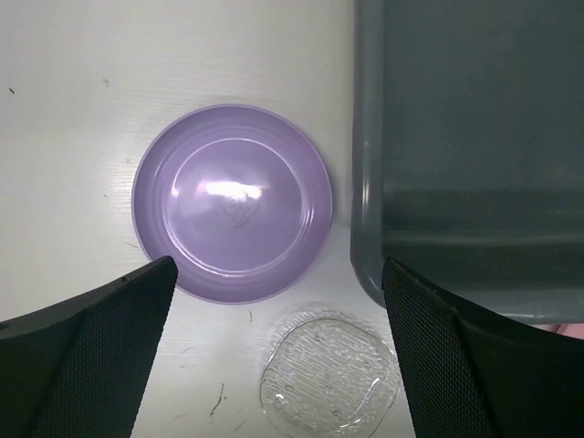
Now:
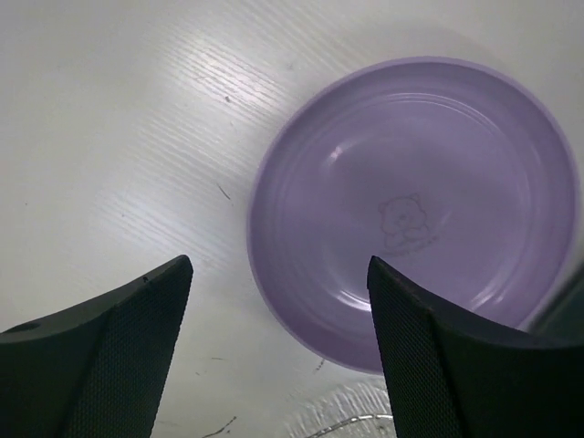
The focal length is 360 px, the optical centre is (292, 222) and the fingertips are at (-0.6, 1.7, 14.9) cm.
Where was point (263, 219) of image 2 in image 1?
[159, 249]
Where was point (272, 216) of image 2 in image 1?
[163, 244]
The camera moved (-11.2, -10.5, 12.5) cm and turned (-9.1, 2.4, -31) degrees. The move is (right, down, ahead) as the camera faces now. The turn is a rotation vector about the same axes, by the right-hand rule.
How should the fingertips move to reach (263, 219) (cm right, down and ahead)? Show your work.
Match in image 1: (159, 249)
Lens distortion: small
Without the rotation = (159, 249) rotated by (9.1, -2.4, 31) degrees = (161, 115)
Parallax in y = 115 − 219 = -104 px
Pixels from centre = 115 − 222 = -107 px
Depth = (focal length × move down − pixels from centre × move ahead) / parallax = (360 × (-10.5) − (-107) × 12.5) / (-104) = (-3780 − (-1337.5)) / (-104) = -2442.5 / (-104) = 23.5 cm
Right of the camera = (x − centre x) × depth / focal length = (263 − 292) × 23.5 / 360 = -1.9 cm
Down from the camera = (y − centre y) × depth / focal length = (219 − 222) × 23.5 / 360 = -0.2 cm
From the fingertips = (right, down, depth) − fingertips = (-1.9, -0.2, 23.5) − (-0.6, 1.7, 14.9) = (-1.3, -1.9, 8.6) cm
Between the fingers? no
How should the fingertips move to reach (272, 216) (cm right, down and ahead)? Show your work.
Match in image 1: (163, 244)
Lens distortion: small
Without the rotation = (163, 244) rotated by (9.1, -2.4, 31) degrees = (167, 113)
Parallax in x = 167 − 272 = -105 px
Pixels from centre = 167 − 292 = -125 px
Depth = (focal length × move right − pixels from centre × move ahead) / parallax = (360 × (-11.2) − (-125) × 12.5) / (-105) = (-4032 − (-1562.5)) / (-105) = -2469.5 / (-105) = 23.5 cm
Right of the camera = (x − centre x) × depth / focal length = (272 − 292) × 23.5 / 360 = -1.3 cm
Down from the camera = (y − centre y) × depth / focal length = (216 − 222) × 23.5 / 360 = -0.4 cm
From the fingertips = (right, down, depth) − fingertips = (-1.3, -0.4, 23.5) − (-0.6, 1.7, 14.9) = (-0.7, -2.1, 8.6) cm
Between the fingers? no
